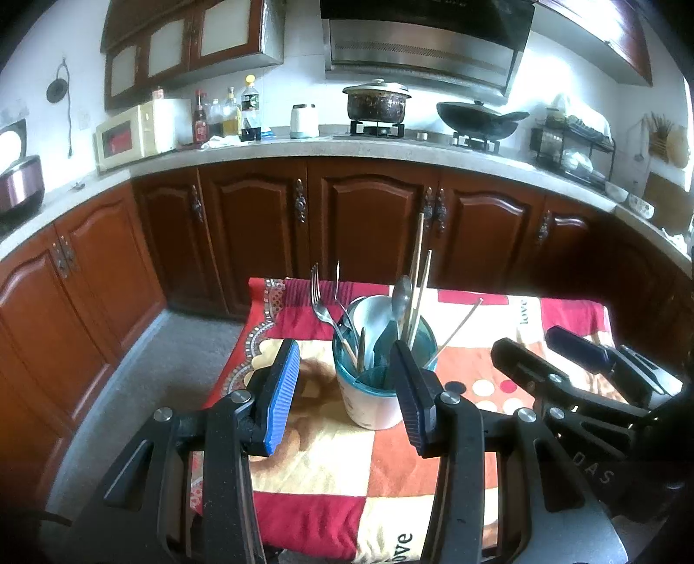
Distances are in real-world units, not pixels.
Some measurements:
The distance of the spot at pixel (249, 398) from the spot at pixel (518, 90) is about 154.4 centimeters.
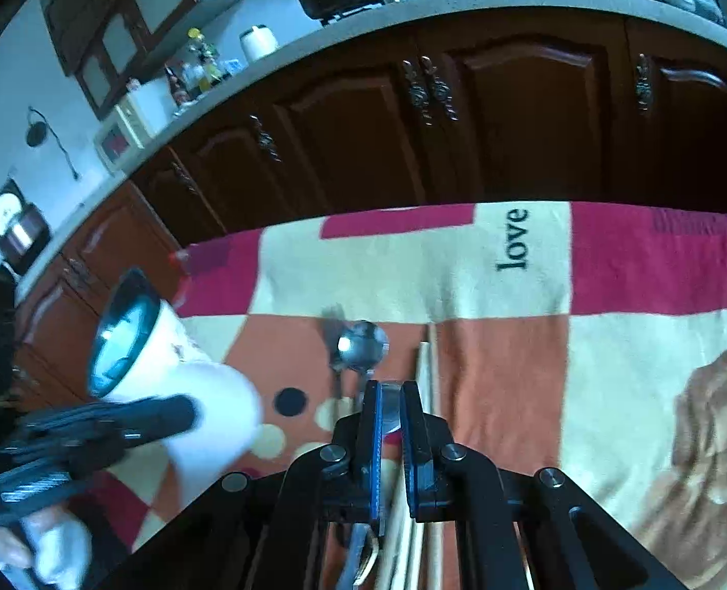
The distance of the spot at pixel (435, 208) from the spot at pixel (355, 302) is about 11.6 centimeters.
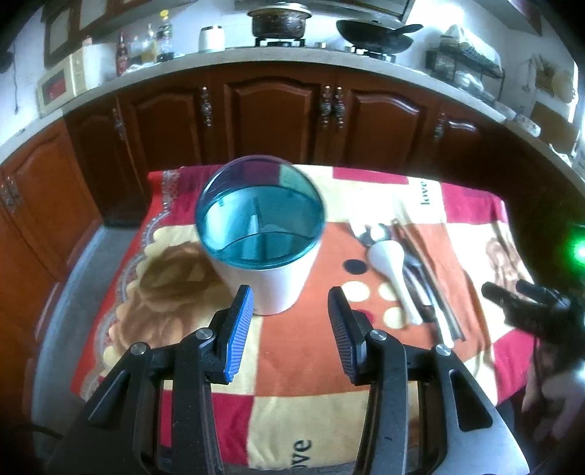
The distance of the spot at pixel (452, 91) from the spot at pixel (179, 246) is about 94.3 centimeters.
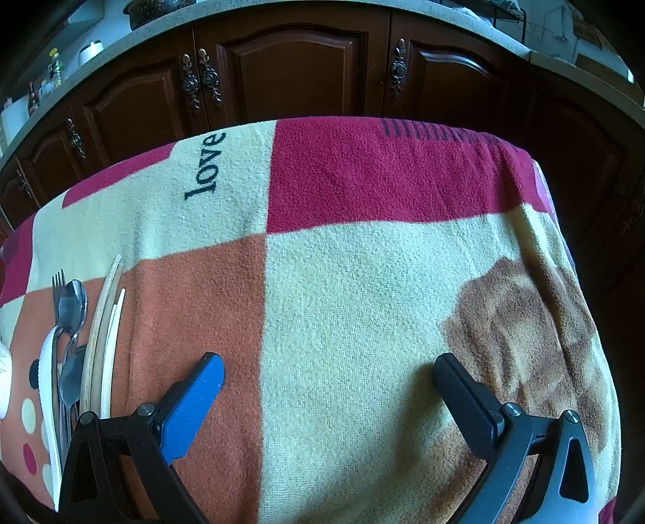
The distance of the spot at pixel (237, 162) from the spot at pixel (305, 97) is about 42.3 centimeters.
